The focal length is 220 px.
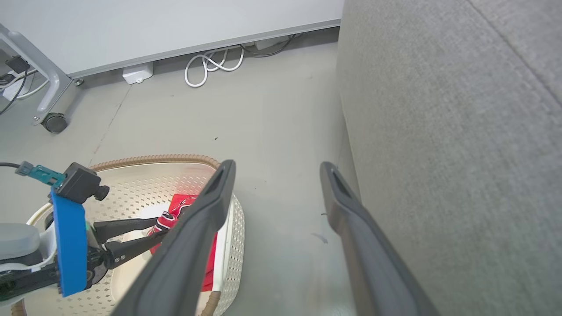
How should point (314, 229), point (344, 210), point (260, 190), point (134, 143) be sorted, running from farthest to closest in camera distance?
point (134, 143), point (260, 190), point (314, 229), point (344, 210)

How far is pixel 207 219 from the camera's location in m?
0.075

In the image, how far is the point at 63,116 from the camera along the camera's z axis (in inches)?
25.46

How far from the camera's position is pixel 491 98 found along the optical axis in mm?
99

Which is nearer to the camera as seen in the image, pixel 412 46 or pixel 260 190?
pixel 412 46

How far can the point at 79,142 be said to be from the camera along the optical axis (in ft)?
2.002

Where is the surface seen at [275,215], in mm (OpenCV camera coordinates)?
(-5, 113, 412)

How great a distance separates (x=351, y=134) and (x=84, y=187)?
0.321m

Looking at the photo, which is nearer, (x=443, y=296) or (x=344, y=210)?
(x=344, y=210)

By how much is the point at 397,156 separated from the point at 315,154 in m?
0.300

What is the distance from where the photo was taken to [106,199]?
0.377 m

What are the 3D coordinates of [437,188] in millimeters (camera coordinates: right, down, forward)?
(93, 18, 122)

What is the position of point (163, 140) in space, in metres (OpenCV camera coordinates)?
(-0.302, -0.044, 0.560)

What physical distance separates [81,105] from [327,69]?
818 mm

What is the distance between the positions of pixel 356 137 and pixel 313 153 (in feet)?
0.616

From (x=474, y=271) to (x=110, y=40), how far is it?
0.860 meters

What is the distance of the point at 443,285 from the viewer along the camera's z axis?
11.4cm

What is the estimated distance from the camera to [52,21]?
536 mm

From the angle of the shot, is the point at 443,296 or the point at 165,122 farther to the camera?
the point at 165,122

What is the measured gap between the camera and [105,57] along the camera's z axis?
2.106 feet

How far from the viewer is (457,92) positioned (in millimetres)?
115

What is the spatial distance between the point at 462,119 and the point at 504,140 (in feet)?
0.076

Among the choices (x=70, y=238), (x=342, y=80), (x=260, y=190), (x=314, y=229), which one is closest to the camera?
(x=70, y=238)
